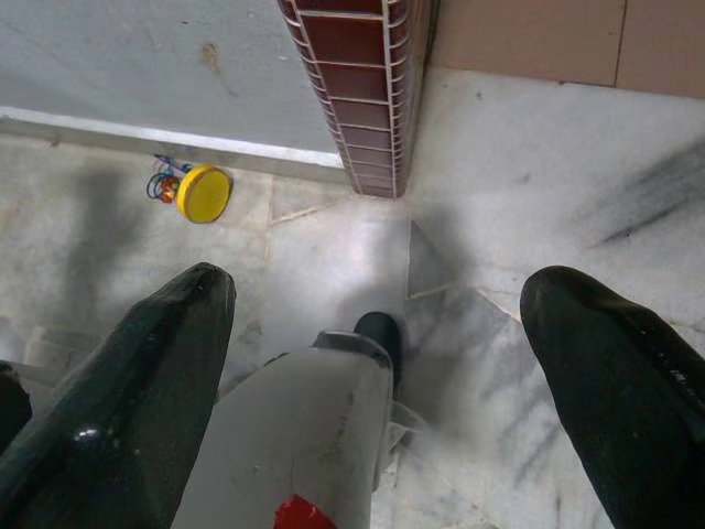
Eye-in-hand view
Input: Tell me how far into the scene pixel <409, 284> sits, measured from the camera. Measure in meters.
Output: 0.632
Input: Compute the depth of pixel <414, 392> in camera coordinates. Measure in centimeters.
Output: 61.8
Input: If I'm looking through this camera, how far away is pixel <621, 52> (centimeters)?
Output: 62.9
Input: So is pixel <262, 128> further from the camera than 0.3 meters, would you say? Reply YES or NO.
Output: YES.
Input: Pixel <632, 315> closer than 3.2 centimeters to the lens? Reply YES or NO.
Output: NO.
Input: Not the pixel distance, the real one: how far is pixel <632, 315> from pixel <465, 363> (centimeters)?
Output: 57.1
